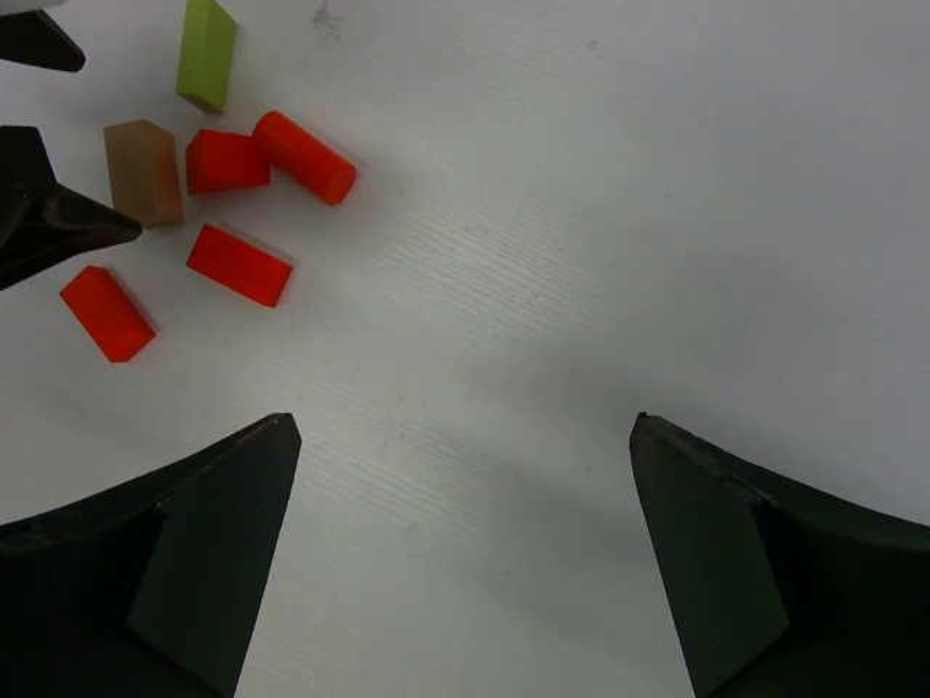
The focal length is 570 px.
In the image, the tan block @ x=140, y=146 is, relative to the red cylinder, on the left.
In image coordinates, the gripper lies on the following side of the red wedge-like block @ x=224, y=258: right.
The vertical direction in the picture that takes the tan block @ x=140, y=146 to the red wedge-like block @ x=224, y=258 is down.
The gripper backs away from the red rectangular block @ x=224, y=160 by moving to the right.
